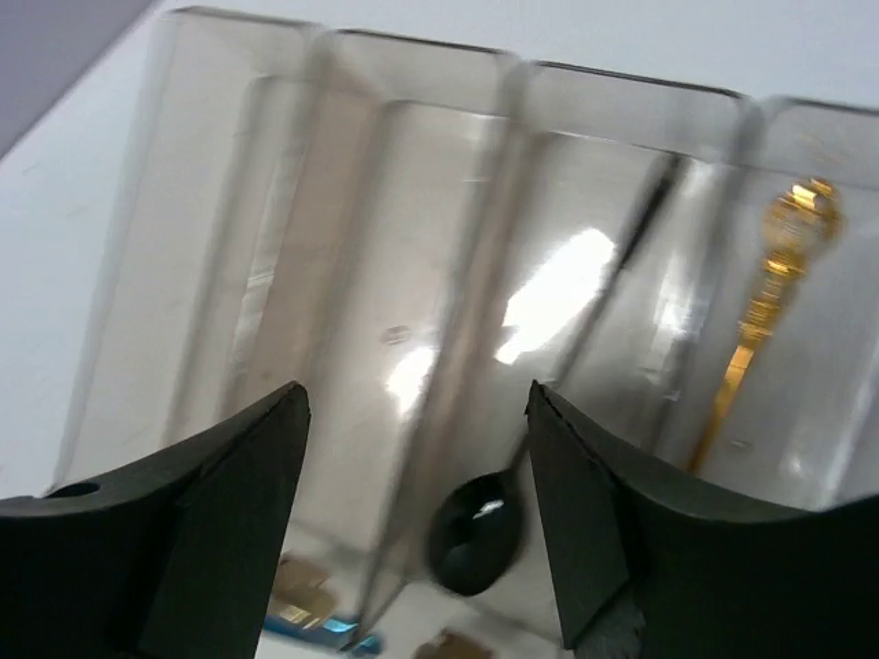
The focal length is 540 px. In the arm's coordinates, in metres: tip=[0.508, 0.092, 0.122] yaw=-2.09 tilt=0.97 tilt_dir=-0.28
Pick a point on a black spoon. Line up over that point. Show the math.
Black spoon: at (477, 527)
Going straight down, the gripper lands at: (499, 383)
Offset right in the picture ≈ -0.006 m
Offset up in the picture ≈ -0.062 m
Picture right, in the arm's axes = (cos(yaw), sin(yaw)) = (cos(-2.09), sin(-2.09)) = (-0.496, -0.868)
Picture up, in the arm's axes = (-sin(yaw), cos(yaw)) = (0.868, -0.496)
Move = offset right · picture right + offset up · picture up = -0.006 · (-0.496, -0.868) + (-0.062) · (0.868, -0.496) = (-0.051, 0.036) m
Target = tip + move = (0.508, 0.092) + (-0.051, 0.036) = (0.457, 0.128) m
Distance to move = √((-0.051)² + 0.036²) = 0.062 m
Already lined up (within 0.02 m)? 0.062 ≥ 0.02, so no
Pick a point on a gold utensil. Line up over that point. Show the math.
Gold utensil: at (804, 220)
Going straight down, the gripper lands at: (499, 383)
Offset right in the picture ≈ 0.122 m
Offset up in the picture ≈ 0.066 m
Picture right, in the arm's axes = (cos(yaw), sin(yaw)) = (cos(-2.09), sin(-2.09)) = (-0.496, -0.868)
Picture up, in the arm's axes = (-sin(yaw), cos(yaw)) = (0.868, -0.496)
Move = offset right · picture right + offset up · picture up = 0.122 · (-0.496, -0.868) + 0.066 · (0.868, -0.496) = (-0.003, -0.139) m
Target = tip + move = (0.508, 0.092) + (-0.003, -0.139) = (0.505, -0.047) m
Distance to move = √((-0.003)² + (-0.139)²) = 0.139 m
Already lined up (within 0.02 m)? 0.139 ≥ 0.02, so no
